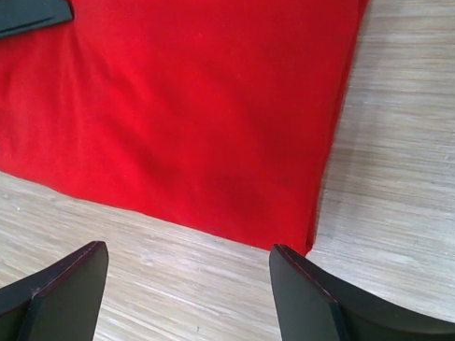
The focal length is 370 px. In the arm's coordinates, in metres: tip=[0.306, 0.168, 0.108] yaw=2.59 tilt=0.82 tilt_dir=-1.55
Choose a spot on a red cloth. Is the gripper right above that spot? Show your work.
Red cloth: at (182, 106)
Where the gripper would land: (258, 211)
Gap right in the picture ≈ -0.050 m
Gap up in the picture ≈ 0.063 m
Picture right, in the arm's axes = (cos(yaw), sin(yaw)) = (cos(2.59), sin(2.59)) = (-0.852, 0.524)
Picture up, in the arm's axes = (-sin(yaw), cos(yaw)) = (-0.524, -0.852)
Move = gap right × picture right + gap up × picture up = -0.050 × (-0.852, 0.524) + 0.063 × (-0.524, -0.852) = (0.010, -0.080) m
New position = tip + move = (0.306, 0.168) + (0.010, -0.080) = (0.316, 0.088) m
Length of the move = √(0.010² + (-0.080)²) = 0.081 m
Lined up (within 0.02 m)? 0.081 ≥ 0.02, so no
